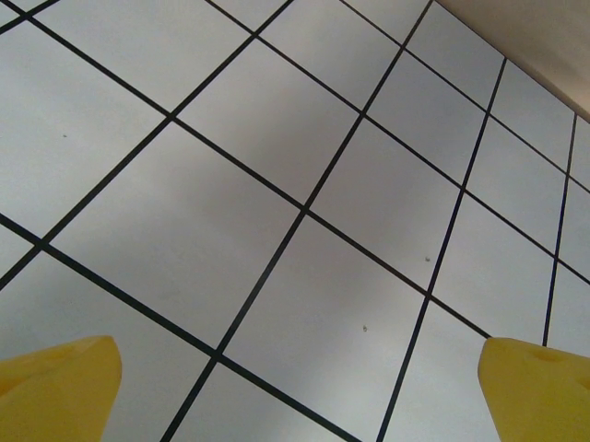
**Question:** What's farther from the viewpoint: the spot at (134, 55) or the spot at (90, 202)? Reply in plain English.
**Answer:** The spot at (134, 55), by depth.

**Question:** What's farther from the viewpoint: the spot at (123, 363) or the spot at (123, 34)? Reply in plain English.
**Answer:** The spot at (123, 34), by depth.

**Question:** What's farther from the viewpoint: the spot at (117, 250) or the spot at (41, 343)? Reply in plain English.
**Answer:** The spot at (117, 250), by depth.

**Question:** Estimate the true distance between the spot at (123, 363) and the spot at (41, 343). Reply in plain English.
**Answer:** roughly 3.6 centimetres

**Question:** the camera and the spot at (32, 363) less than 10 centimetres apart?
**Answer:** yes

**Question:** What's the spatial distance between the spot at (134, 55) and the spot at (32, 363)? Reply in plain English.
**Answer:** Just about 20.8 centimetres.

